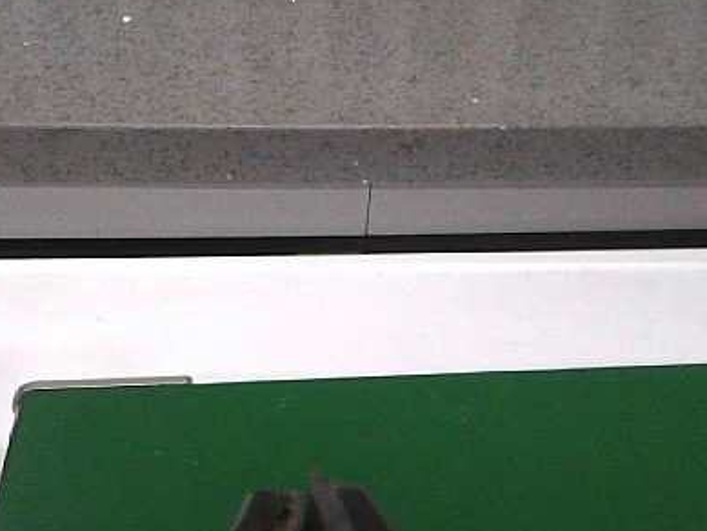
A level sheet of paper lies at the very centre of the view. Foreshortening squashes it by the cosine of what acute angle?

around 53 deg

